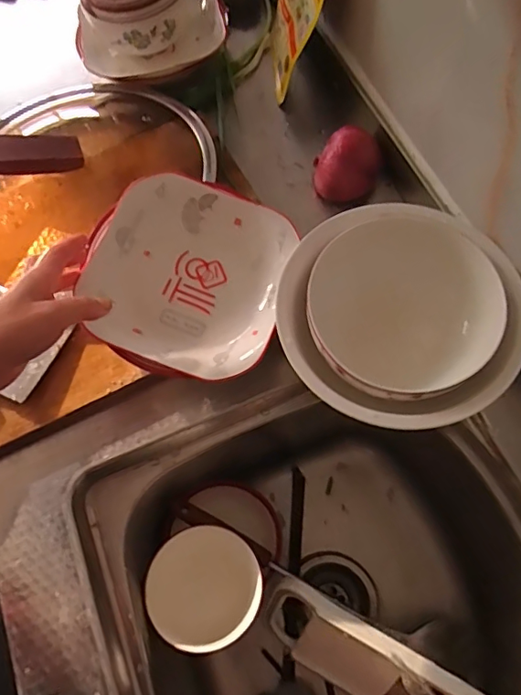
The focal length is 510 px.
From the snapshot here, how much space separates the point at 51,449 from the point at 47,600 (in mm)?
142

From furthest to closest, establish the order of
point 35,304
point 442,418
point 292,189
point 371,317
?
point 292,189 > point 371,317 > point 442,418 > point 35,304

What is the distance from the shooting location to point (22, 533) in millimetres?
491

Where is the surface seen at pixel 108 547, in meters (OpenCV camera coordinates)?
(-0.153, 0.200, 0.509)

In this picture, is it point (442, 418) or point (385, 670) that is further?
point (385, 670)

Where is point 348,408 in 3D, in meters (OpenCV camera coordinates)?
(0.078, 0.054, 0.447)

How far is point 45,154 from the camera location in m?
0.554

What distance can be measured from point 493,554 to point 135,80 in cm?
74.7

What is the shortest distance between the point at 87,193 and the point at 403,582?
627 millimetres

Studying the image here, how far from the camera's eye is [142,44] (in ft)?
2.139

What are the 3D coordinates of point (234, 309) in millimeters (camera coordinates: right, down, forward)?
(-27, -39, 523)

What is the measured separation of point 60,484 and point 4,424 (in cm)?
8.6

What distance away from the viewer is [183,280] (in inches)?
20.81

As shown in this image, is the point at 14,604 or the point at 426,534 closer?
the point at 14,604

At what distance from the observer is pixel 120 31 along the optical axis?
63.9cm

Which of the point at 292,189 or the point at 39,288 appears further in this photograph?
the point at 292,189

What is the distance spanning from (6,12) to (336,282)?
72.8cm

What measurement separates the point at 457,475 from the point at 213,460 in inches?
12.36

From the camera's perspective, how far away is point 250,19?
0.768m

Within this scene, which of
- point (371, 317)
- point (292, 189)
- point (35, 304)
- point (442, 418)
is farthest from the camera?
point (292, 189)

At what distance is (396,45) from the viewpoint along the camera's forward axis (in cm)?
54.4

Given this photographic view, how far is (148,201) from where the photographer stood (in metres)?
0.523

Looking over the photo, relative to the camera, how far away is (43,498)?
50.2 centimetres
